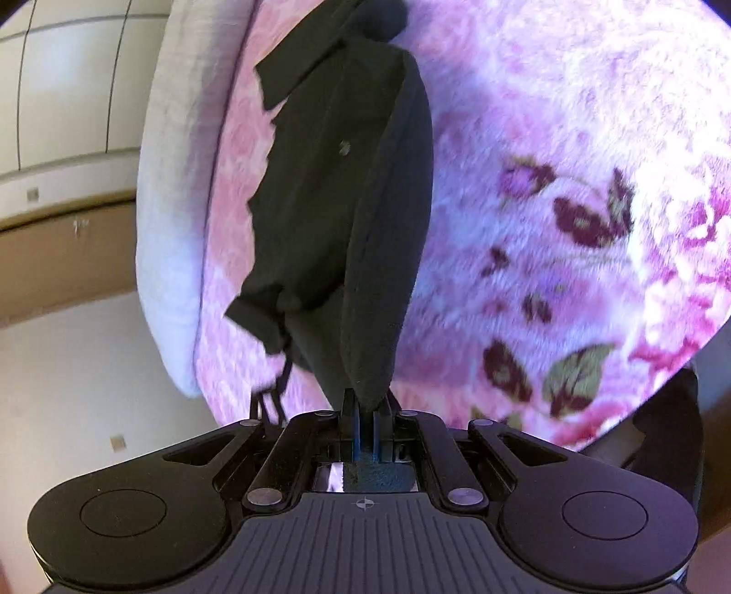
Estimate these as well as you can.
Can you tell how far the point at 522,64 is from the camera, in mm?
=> Maybe 205 millimeters.
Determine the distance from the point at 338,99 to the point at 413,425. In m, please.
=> They're about 0.376 meters apart.
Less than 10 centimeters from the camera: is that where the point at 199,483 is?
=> yep
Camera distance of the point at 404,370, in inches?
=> Approximately 15.4 inches.
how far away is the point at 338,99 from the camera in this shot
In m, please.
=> That's 0.336 meters.
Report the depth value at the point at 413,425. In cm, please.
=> It's 9.5 centimeters away.
